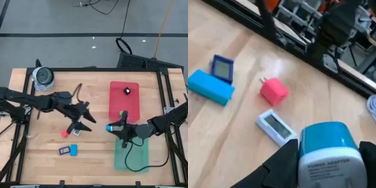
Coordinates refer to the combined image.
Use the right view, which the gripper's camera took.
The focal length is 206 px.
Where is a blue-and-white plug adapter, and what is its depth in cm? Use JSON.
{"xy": [331, 161], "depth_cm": 8.2}
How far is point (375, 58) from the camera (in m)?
2.413
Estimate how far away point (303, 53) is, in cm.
57.4
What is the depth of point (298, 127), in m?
0.379
